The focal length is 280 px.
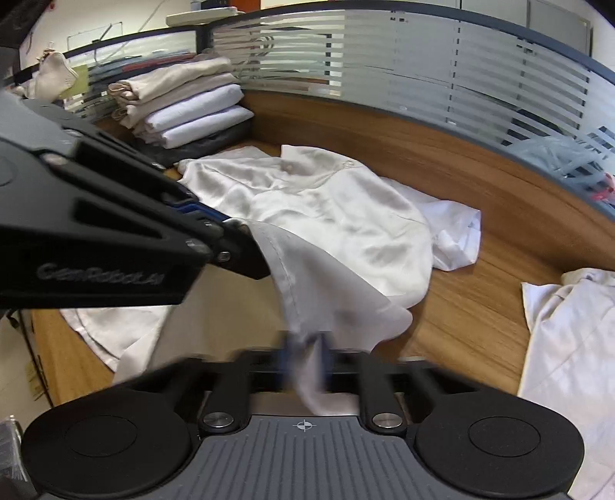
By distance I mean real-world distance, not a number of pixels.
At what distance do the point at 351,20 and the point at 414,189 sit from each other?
0.348 metres

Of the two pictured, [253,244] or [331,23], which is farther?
[331,23]

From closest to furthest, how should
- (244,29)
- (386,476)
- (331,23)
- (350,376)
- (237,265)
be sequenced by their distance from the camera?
(386,476) < (350,376) < (237,265) < (331,23) < (244,29)

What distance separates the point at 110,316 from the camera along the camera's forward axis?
0.253 meters

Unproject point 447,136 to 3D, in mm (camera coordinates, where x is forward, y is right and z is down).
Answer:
(389, 227, -202)

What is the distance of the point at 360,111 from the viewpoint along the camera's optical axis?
1.553 ft

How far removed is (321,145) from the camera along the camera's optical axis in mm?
573

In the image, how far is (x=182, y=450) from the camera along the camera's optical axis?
1.63 inches

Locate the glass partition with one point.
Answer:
[423,57]

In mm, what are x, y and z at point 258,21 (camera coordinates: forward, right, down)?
(491, -117, -573)

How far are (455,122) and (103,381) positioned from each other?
57.4 cm

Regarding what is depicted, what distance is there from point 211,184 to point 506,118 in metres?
0.479

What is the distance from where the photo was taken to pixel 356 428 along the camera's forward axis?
0.051m

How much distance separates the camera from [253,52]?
0.557 meters

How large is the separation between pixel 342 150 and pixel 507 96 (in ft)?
1.118

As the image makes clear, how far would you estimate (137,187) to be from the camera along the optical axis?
0.330ft

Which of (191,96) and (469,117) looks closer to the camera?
(469,117)

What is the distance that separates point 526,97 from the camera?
26.3 cm
